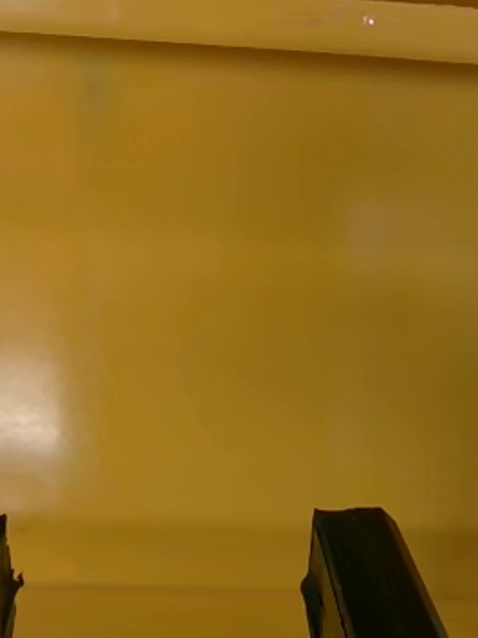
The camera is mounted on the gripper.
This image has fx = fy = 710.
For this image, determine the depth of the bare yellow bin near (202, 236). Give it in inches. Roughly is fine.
11 inches

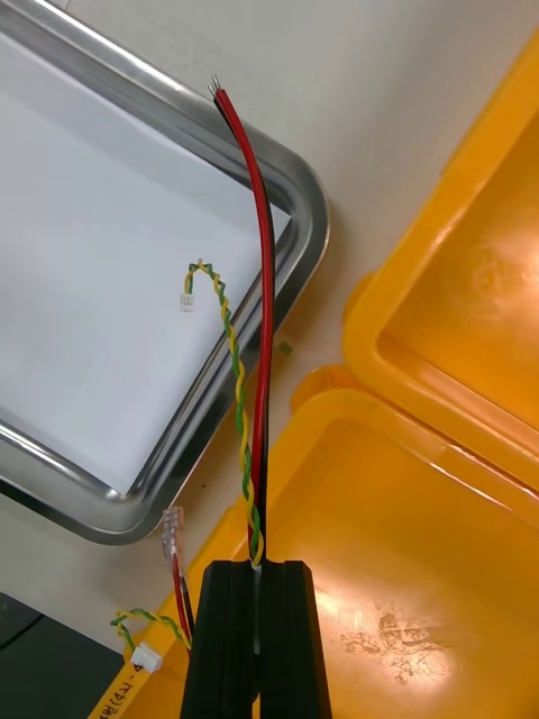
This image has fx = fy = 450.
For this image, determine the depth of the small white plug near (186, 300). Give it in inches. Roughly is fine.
10 inches

